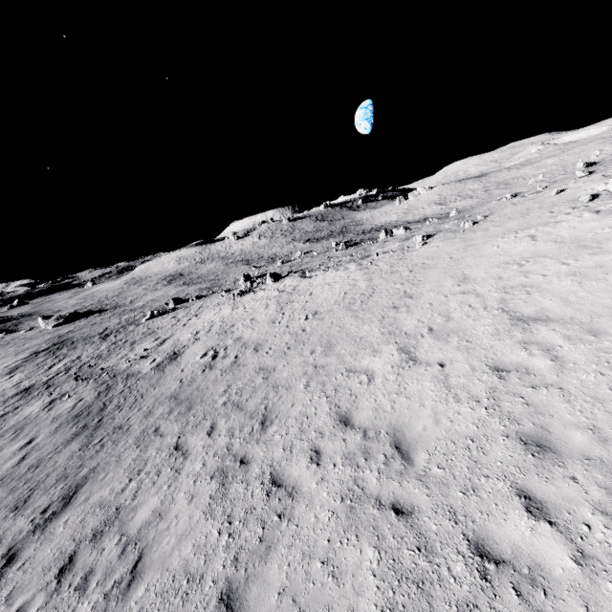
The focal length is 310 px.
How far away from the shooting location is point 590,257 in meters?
9.55

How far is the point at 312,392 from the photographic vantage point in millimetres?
9594

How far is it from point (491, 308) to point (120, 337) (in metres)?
34.5

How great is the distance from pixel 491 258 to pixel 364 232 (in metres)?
59.7

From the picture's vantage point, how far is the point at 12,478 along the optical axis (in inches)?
423

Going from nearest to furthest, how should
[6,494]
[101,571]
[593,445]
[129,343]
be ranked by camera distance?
[593,445] → [101,571] → [6,494] → [129,343]

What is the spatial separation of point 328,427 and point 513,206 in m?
17.0

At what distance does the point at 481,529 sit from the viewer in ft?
15.2

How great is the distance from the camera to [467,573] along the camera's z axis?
4.24 m

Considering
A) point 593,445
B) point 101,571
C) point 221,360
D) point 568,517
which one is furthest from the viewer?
point 221,360

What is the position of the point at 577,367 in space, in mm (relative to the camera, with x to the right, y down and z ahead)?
(5724, 1302, 6461)

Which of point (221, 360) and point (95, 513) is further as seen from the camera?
point (221, 360)

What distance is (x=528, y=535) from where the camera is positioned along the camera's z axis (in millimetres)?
4348

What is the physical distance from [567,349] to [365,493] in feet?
18.3

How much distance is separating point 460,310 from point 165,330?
25.0 m

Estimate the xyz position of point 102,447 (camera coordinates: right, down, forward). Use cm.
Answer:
(-724, 503, 1091)

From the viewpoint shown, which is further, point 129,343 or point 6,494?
point 129,343

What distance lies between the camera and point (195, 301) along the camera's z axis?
138 feet

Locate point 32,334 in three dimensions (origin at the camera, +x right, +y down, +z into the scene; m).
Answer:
(-51.16, 5.29, 57.34)

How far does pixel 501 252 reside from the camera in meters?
12.7

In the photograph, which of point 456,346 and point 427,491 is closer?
point 427,491

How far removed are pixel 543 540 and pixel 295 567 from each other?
3.73 metres

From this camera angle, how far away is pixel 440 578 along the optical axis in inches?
169
